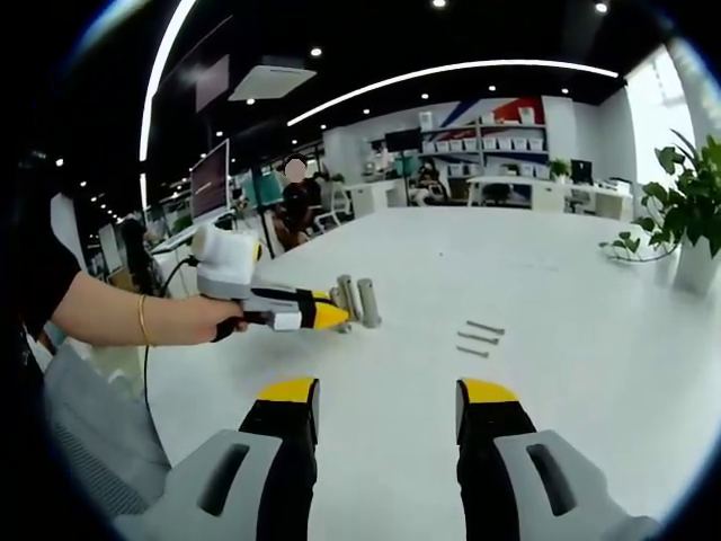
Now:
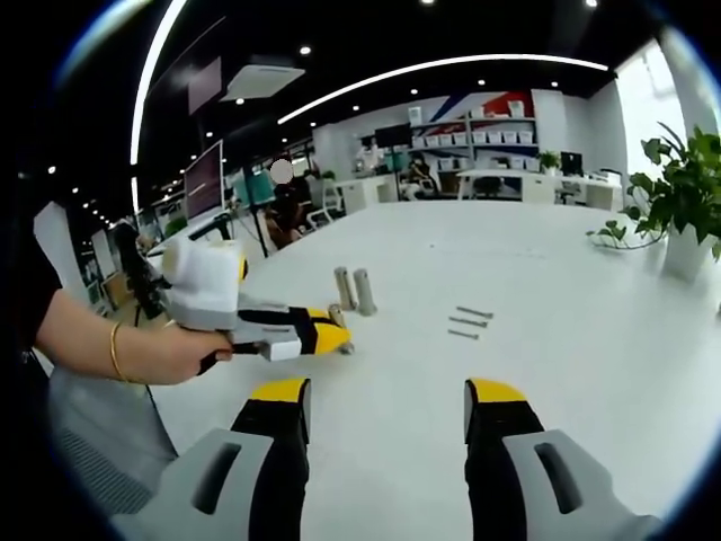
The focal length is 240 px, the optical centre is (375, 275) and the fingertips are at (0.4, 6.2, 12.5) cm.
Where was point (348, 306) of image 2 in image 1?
[352, 315]
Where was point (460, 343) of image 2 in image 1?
[469, 360]
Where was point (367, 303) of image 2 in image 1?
[372, 315]
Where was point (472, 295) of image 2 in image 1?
[482, 308]
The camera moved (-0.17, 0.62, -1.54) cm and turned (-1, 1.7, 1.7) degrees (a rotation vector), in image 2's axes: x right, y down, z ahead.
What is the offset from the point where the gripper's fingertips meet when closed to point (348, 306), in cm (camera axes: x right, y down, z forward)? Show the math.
In image 1: (352, 315)
Lens distortion: small
Corrected for the turn = (352, 315) rotated by (1, -1.7, -1.7) degrees = (346, 312)
Parallax in y = 312 − 306 = 6 px, too small to triangulate
Depth by eye ≈ 35.5 cm
Right of the camera = (x − centre x) × depth / focal length = (348 − 375) × 35.5 / 240 = -4.0 cm
Down from the camera = (y − centre y) × depth / focal length = (306 − 275) × 35.5 / 240 = 4.6 cm
Offset = (right, down, depth) − fingertips = (-4.0, 4.6, 35.5) − (0.4, 6.2, 12.5) = (-4.4, -1.6, 23.0) cm
Is that point where the fingertips would close? no
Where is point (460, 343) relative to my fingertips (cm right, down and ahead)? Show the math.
In image 1: (469, 360)
Lens distortion: small
Corrected for the turn = (469, 360) rotated by (1, -1.7, -1.7) degrees = (463, 352)
Parallax in y = 352 − 343 = 9 px, too small to triangulate
Depth by eye ≈ 25.5 cm
Right of the camera ≈ 9.7 cm
Down from the camera ≈ 7.8 cm
Offset = (right, down, depth) − fingertips = (9.7, 7.8, 25.5) − (0.4, 6.2, 12.5) = (9.3, 1.6, 13.0) cm
Is that point where the fingertips would close? no
